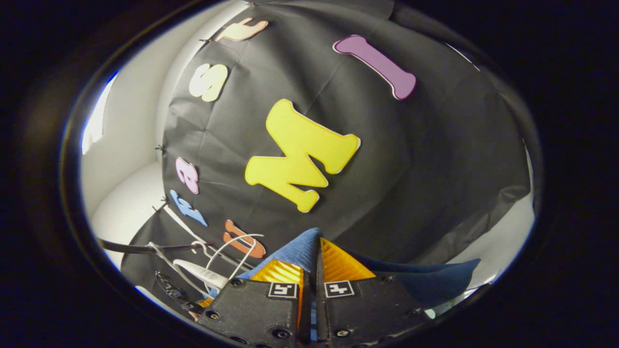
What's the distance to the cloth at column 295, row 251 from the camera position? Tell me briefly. Roughly 4.2 in.
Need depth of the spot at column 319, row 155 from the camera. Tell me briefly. About 17.8 in from the camera.
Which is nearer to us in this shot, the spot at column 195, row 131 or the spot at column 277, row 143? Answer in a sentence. The spot at column 277, row 143 is closest.
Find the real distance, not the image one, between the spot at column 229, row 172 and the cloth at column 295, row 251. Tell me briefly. Approximately 22.1 in.
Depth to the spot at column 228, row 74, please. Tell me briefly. 16.1 in from the camera.
